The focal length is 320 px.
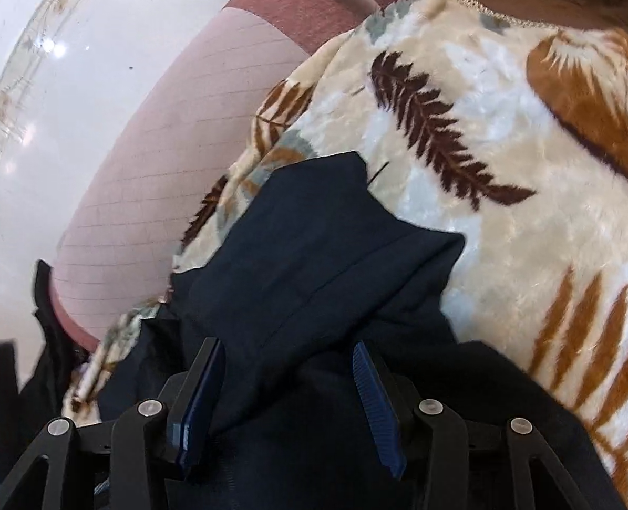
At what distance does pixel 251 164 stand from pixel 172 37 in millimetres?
433

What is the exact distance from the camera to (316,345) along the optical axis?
163mm

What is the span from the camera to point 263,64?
1.189 ft

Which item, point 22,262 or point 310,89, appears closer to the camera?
point 310,89

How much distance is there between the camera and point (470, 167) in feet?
0.58

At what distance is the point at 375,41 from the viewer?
27.4 centimetres

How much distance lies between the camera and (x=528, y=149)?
0.483 ft

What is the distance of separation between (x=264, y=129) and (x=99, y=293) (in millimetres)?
404

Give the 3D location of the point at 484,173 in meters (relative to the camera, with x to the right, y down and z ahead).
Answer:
(0.101, -0.048, 0.168)

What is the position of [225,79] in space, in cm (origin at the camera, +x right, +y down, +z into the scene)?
(-11.2, -23.4, 37.2)

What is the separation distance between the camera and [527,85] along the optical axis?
0.514 feet

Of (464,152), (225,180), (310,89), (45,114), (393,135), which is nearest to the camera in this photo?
(464,152)

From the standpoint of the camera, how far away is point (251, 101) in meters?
0.38

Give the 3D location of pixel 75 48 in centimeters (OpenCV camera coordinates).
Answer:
(-51.2, -47.0, 46.0)

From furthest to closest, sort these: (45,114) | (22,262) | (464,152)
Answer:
(22,262) > (45,114) > (464,152)

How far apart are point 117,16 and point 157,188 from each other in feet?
1.54

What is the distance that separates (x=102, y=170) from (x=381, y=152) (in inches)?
17.68

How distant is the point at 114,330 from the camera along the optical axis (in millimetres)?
484

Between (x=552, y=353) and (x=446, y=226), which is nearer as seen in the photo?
(x=552, y=353)

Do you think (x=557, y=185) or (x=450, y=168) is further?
(x=450, y=168)

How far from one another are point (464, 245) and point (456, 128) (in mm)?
92

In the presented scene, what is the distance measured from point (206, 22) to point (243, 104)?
34.4cm

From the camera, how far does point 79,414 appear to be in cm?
46.1
